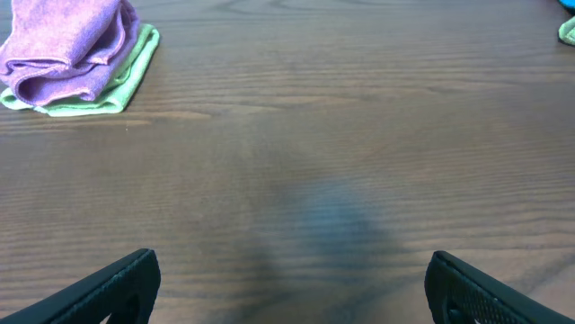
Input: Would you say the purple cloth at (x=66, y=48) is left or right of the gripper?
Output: Left
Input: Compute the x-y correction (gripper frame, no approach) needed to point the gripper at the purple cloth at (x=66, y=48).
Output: Left by 0.198 meters, up by 0.050 meters
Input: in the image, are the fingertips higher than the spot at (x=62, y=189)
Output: No
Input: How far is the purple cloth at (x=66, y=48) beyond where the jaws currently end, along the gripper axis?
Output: ~0.205 meters
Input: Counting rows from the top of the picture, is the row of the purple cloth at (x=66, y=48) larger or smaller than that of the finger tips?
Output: Smaller
